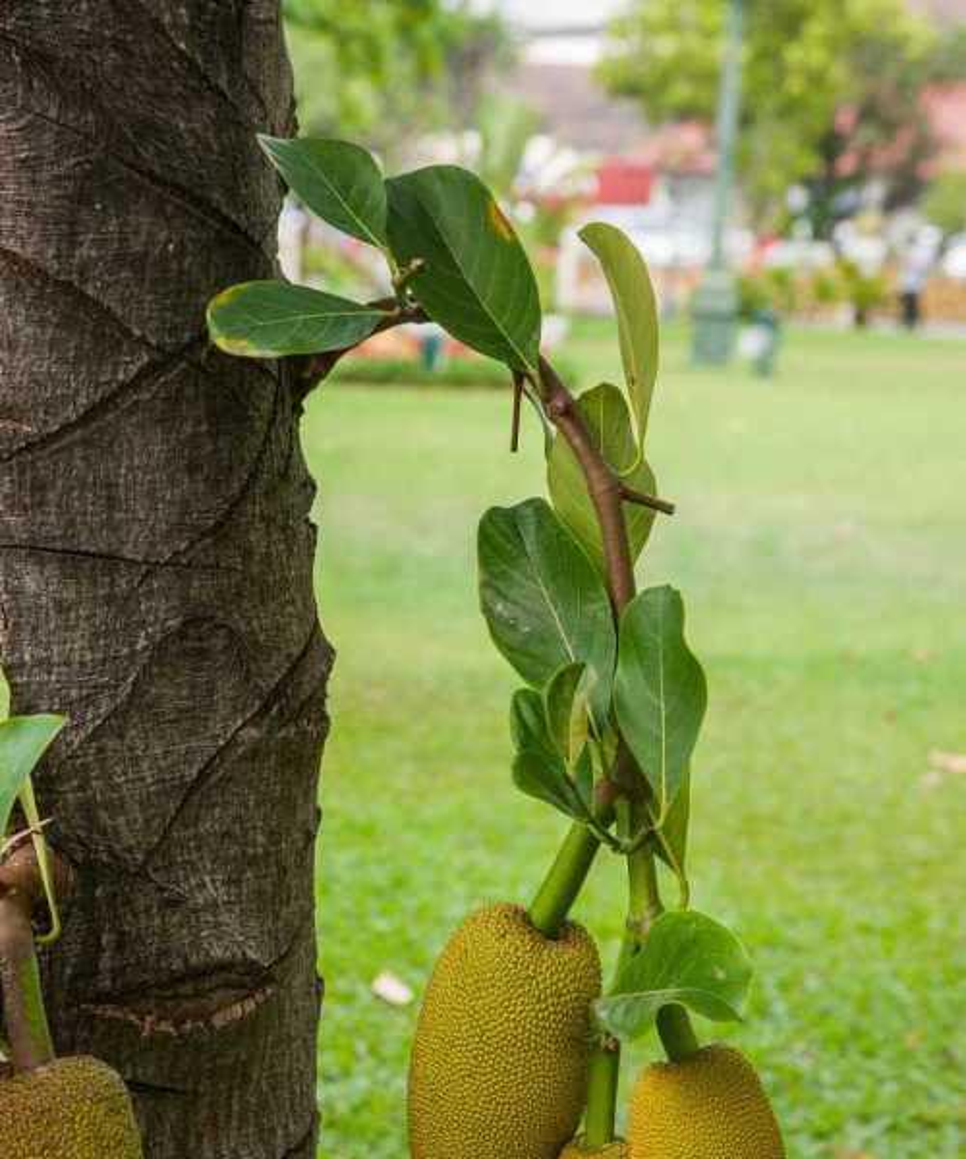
How far is the green leaf at (545, 599) from the brown branch at (596, 483)? Reply in plain English. -> Around 7 cm.
What's the distance to the green leaf at (545, 599) from the camera position? Reply in plain English. -> I'd say 135 cm.
What's the camera depth reading for the brown branch at (596, 483)? Reply in plain English. -> 132 cm from the camera.
Work out how far the surface at (265, 478) is from the camera's viewpoint. Reply in plain English. -> Roughly 137 cm.
If you measured straight from the jackfruit at (704, 1111) to the surface at (157, 748) with a ruler, what would you get? Reply in plain English. -> About 33 cm apart.
Now find how far the surface at (265, 478) is from the surface at (219, 118). Reply in plain English. -> I get 18 cm.
Please report the distance between the lens and the jackfruit at (704, 1111). Reply in plain English. -> Roughly 129 cm from the viewpoint.
What's the camera depth reading for the surface at (219, 118)? Reply in plain English. -> The camera is 133 cm from the surface at (219, 118).
